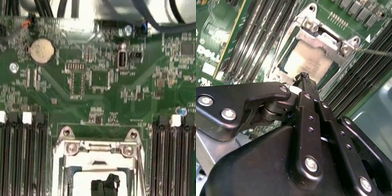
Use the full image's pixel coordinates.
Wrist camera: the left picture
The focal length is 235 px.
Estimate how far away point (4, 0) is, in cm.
21.0
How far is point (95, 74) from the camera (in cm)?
19.8
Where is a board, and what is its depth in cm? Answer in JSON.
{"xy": [96, 90], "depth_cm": 19.8}
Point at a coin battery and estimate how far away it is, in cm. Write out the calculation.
Position in the image: (42, 51)
Edges: (33, 42), (51, 60)
Apparent span = sqrt((51 - 33)**2 + (60 - 42)**2) = 25 px
Physical span ~ 2.2 cm
Depth = focal length * physical span / apparent span = 235 * 2.2 / 25 = 20.7 cm
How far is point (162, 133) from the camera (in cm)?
19.3
